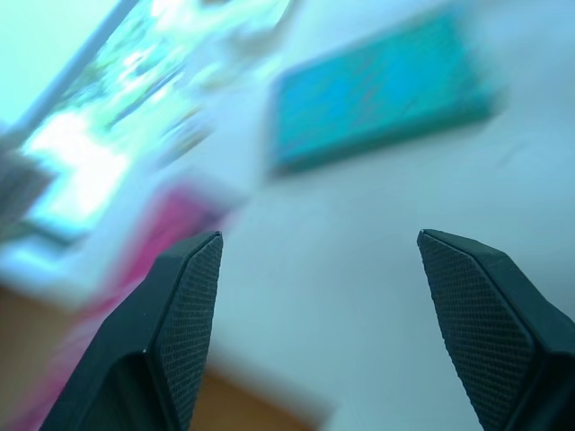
Q: Depth reading at the point at column 172, row 354? [mm] Answer in JSON.
A: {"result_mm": 63}
Q: What's farther from the viewpoint: the point at column 269, row 31 or the point at column 117, row 330? Answer in JSON.
A: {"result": "point at column 269, row 31"}
Q: Does the point at column 504, row 161 lie beyond 500 millimeters of the camera? Answer in JSON.
A: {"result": false}
Q: Calculate the distance from the point at column 269, row 31 to the point at column 504, row 161. [mm] Answer in JSON.
A: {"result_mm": 392}
Q: What's the depth of the point at column 174, row 312 in this frame? [mm] Answer in JSON.
A: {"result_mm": 65}
